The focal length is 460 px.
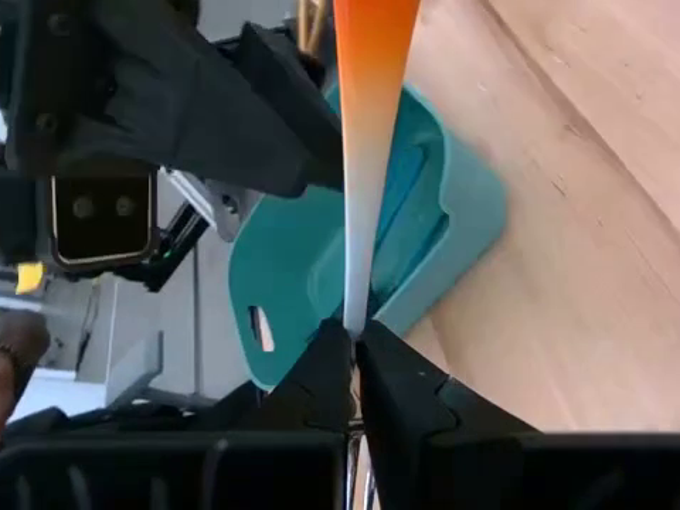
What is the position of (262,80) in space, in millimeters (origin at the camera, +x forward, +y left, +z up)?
(152, 26, 58)

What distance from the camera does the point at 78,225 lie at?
0.551 ft

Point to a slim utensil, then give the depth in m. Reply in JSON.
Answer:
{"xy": [360, 169], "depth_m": 0.080}

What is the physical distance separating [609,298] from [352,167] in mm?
200

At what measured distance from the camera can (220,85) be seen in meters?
0.106

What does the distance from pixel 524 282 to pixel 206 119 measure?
0.212 m

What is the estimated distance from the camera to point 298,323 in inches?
14.72

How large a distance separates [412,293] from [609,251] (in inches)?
4.08

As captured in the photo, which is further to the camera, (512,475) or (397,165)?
(397,165)

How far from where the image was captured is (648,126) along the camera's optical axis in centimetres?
23.5

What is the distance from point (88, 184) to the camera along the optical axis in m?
0.168

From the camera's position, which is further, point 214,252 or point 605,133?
point 214,252

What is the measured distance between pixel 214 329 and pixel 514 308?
7.834 feet

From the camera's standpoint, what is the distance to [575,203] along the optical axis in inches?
9.96

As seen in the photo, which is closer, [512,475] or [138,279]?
[512,475]

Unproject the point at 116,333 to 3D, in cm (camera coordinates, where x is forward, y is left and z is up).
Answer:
(392.6, 197.5, -69.5)

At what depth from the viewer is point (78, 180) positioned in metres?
0.165

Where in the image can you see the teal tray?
(434, 184)

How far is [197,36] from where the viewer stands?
4.45 inches
